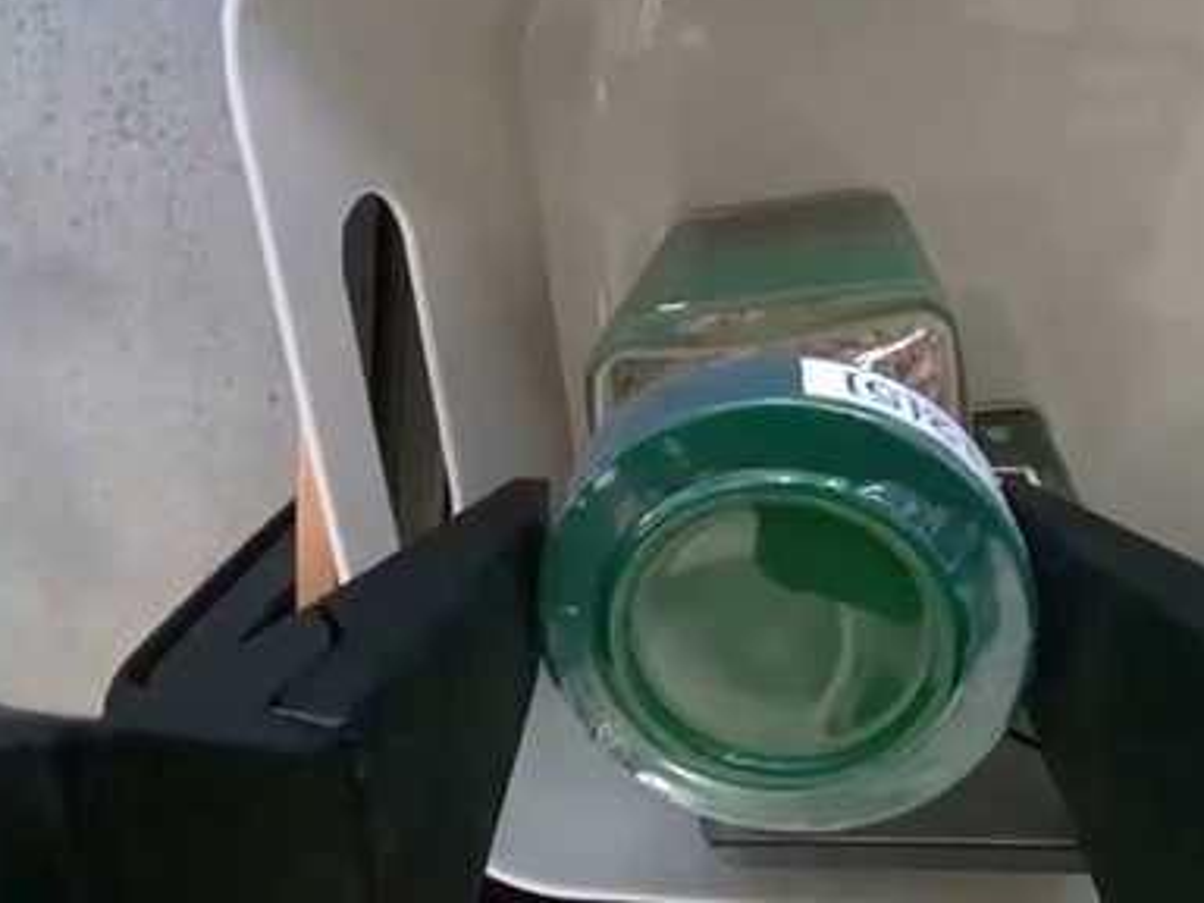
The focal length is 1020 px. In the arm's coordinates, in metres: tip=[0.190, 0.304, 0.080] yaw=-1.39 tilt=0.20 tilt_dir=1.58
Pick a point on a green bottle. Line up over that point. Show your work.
Green bottle: pixel (791, 594)
Going straight down, the gripper lands at: (767, 525)
Gap right in the picture ≈ 0.004 m
Gap up in the picture ≈ 0.005 m, after correcting for the viewing angle (in raw pixels, the point is below the landing spot)
Picture right, in the arm's axes = (cos(yaw), sin(yaw)) = (cos(-1.39), sin(-1.39)) = (0.180, -0.984)
Picture up, in the arm's axes = (-sin(yaw), cos(yaw)) = (0.984, 0.180)
Move = gap right × picture right + gap up × picture up = 0.004 × (0.180, -0.984) + 0.005 × (0.984, 0.180) = (0.006, -0.003) m
Target = tip + move = (0.190, 0.304) + (0.006, -0.003) = (0.196, 0.301) m
Distance to move = √(0.006² + (-0.003)²) = 0.007 m
Lined up before moving (within 0.02 m)? 0.007 < 0.02, so yes
